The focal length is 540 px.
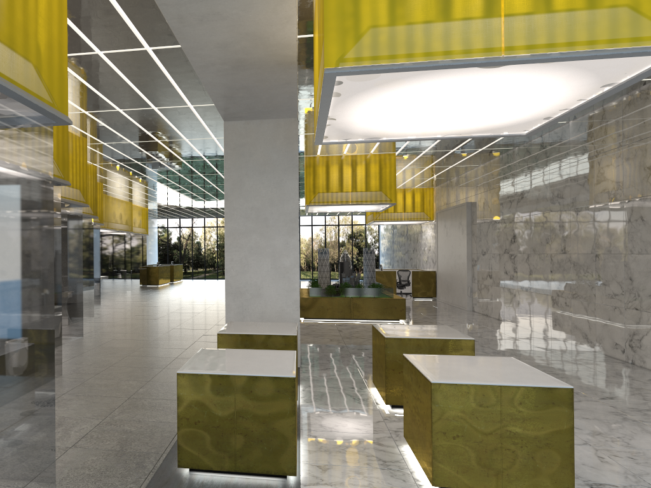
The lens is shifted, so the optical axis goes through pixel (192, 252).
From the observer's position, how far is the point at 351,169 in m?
19.0

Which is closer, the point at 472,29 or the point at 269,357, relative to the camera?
the point at 472,29

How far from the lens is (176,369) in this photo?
37.7 feet

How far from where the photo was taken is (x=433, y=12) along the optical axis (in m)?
4.89

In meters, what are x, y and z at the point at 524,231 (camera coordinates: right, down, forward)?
(10.60, -0.66, 17.39)

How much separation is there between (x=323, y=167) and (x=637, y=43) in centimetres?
1472

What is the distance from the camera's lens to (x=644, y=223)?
11.3 meters

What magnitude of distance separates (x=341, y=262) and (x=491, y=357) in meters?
16.5

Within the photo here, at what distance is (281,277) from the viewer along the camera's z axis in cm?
1172

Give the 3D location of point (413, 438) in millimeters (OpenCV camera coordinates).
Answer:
(2555, 2175, 6325)

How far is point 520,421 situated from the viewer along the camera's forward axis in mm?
5286

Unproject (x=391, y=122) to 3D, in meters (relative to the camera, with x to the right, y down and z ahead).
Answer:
(2.59, -1.69, 7.07)

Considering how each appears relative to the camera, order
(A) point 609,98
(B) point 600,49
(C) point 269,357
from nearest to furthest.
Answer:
(B) point 600,49 → (C) point 269,357 → (A) point 609,98

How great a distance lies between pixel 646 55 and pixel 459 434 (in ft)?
12.4

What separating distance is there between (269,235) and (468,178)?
15.4 m

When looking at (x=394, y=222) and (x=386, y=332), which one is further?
(x=394, y=222)

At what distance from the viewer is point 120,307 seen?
2474 centimetres

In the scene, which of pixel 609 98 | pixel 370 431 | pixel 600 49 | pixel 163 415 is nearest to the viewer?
pixel 600 49

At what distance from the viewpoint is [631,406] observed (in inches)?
338

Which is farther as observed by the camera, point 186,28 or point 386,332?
point 386,332

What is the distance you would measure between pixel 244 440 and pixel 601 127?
12.6 meters

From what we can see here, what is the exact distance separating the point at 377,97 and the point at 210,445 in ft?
13.8

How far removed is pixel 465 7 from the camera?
483 centimetres
